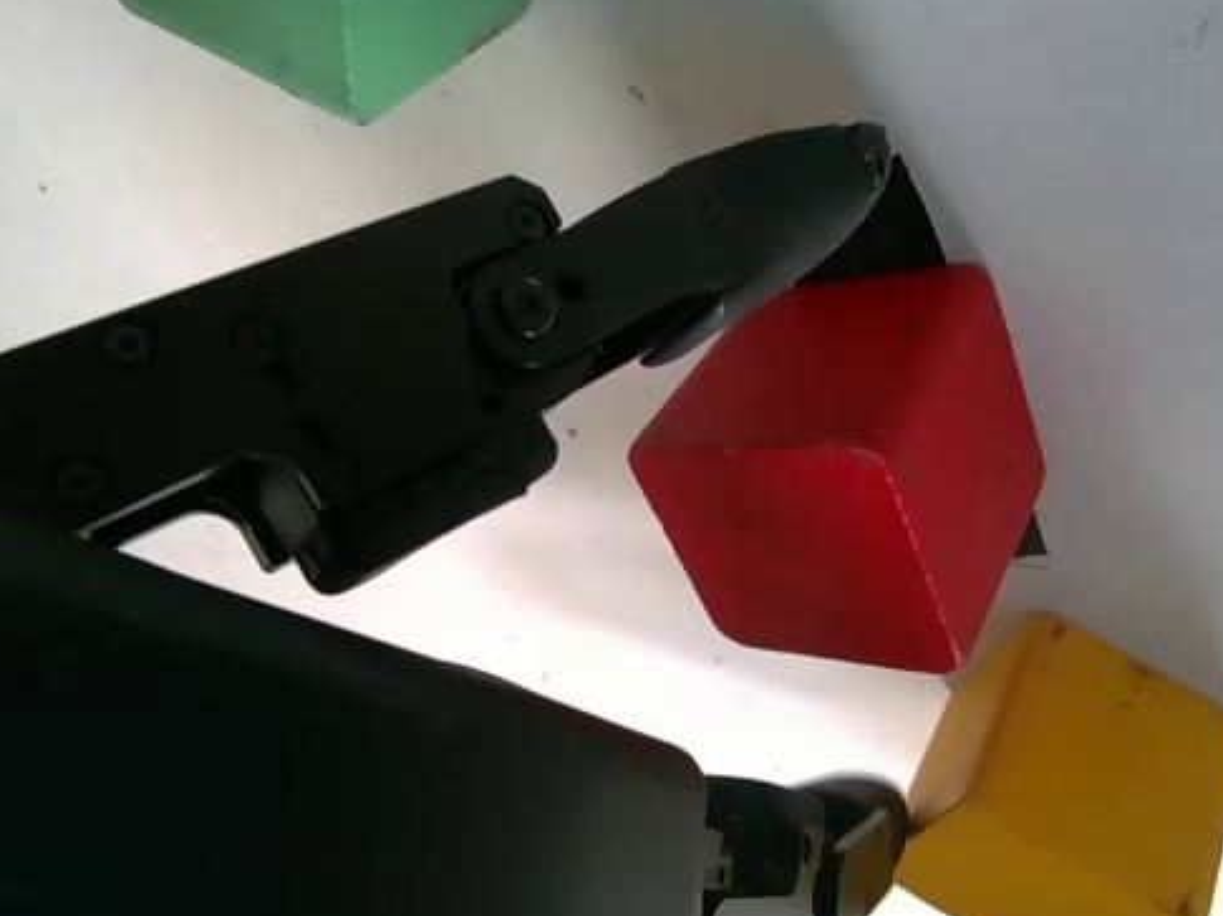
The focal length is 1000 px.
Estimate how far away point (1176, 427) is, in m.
0.16
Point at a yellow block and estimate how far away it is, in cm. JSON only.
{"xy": [1075, 780], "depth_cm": 18.0}
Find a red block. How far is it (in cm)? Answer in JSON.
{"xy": [840, 473], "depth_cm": 13.6}
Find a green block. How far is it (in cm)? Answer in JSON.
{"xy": [346, 3], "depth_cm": 13.1}
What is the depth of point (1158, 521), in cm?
17.4
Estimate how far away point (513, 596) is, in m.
0.33
